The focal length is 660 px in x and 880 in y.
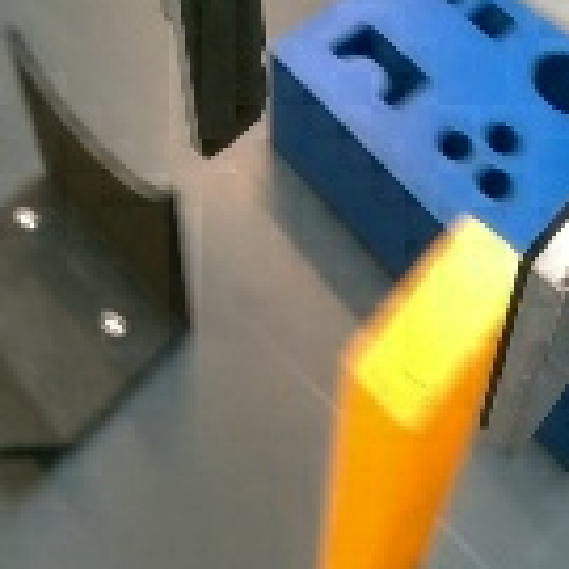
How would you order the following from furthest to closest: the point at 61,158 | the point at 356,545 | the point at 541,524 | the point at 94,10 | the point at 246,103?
the point at 94,10, the point at 61,158, the point at 541,524, the point at 356,545, the point at 246,103

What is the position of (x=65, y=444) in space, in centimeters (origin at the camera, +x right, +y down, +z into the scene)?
(-10.0, 5.5, 30.2)

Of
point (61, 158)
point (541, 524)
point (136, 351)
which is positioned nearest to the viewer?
point (541, 524)

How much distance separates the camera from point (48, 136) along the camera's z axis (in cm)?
35.7

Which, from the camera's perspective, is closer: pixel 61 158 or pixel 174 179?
pixel 61 158

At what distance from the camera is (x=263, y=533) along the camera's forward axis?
28.9cm

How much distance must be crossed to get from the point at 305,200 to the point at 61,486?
0.590 feet

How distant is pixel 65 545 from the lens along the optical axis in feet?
0.94

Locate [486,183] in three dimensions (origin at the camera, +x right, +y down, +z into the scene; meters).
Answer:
(0.104, -0.039, 0.337)

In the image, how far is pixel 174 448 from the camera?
1.016 feet

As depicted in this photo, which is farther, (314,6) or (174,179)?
(314,6)

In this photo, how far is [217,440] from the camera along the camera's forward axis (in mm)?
312

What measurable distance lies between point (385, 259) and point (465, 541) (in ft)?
0.41

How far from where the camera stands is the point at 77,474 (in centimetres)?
30.3

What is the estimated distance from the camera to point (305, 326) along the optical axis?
345mm

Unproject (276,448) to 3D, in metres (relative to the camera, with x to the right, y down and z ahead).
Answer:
(-0.004, 0.059, 0.310)

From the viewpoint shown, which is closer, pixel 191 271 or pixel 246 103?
pixel 246 103

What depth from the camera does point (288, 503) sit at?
29.6 cm

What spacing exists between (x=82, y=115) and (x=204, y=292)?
0.433ft

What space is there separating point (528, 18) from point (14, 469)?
0.34 meters

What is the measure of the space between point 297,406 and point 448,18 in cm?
19.7

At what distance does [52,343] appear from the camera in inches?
13.01

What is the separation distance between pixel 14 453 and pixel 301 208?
185mm
